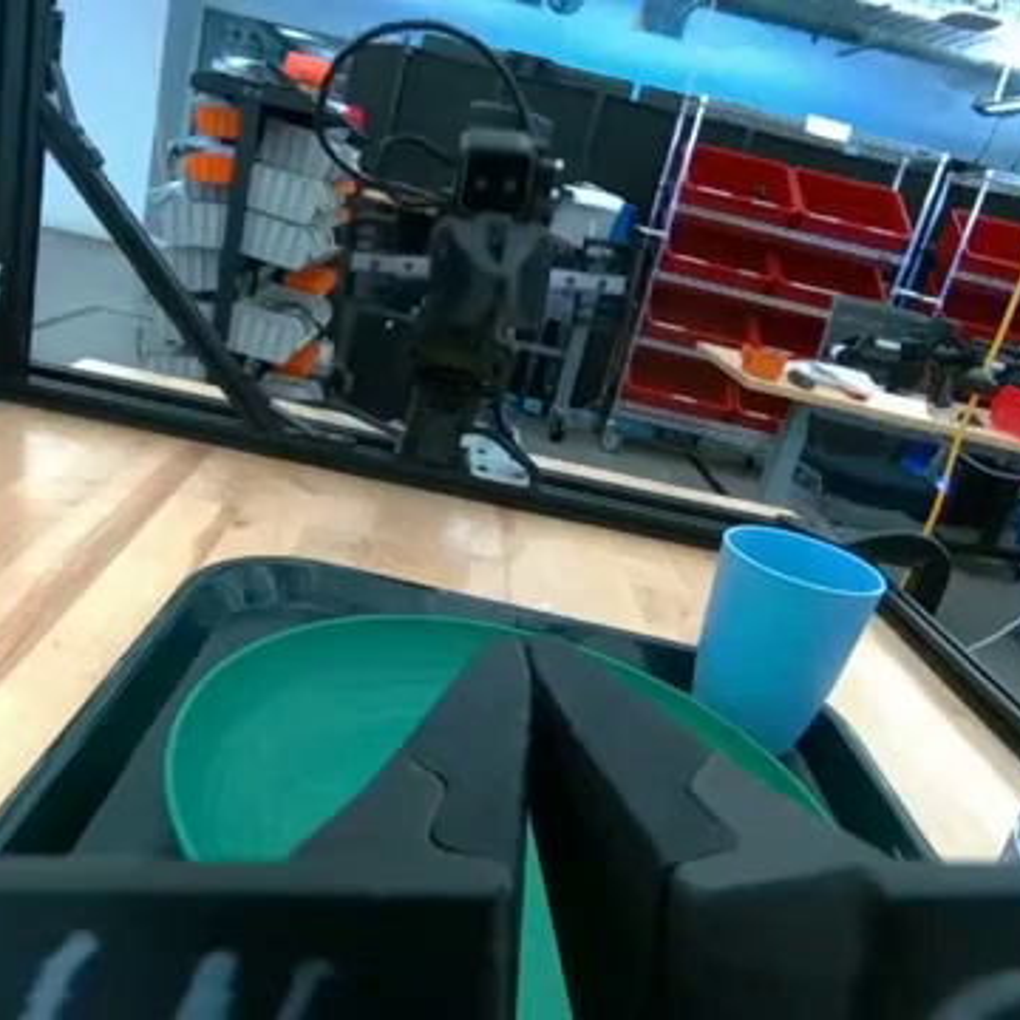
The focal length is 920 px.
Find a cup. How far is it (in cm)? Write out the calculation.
Position in the image: (794, 599)
Opposite edges: (710, 602), (842, 668)
Size in pixels = sqrt((842 - 710)^2 + (668 - 602)^2) = 148 px
Actual size ≈ 6.5 cm
Depth = focal length * actual size / size in pixels = 920 * 6.5 / 148 = 40.4 cm
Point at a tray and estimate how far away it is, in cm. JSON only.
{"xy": [89, 803], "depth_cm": 32.1}
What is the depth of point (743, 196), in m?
3.67
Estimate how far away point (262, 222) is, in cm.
273.1
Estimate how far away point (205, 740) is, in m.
0.33
